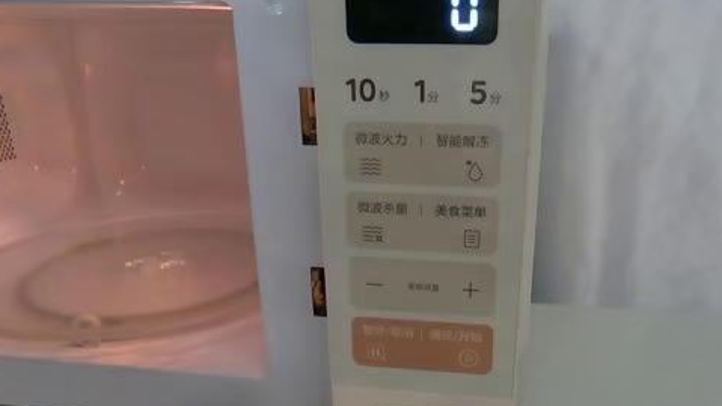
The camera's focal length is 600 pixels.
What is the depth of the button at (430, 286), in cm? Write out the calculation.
Real span ≈ 5.8 cm
Opposite edges: (351, 282), (493, 290)
Span in the image = √((493 − 351)² + (290 − 282)²) = 142 px
Depth = focal length × real span / span in the image = 600 × 5.8 / 142 = 24.5 cm
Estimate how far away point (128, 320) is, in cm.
33.4
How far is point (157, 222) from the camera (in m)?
0.490
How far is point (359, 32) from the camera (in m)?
0.210
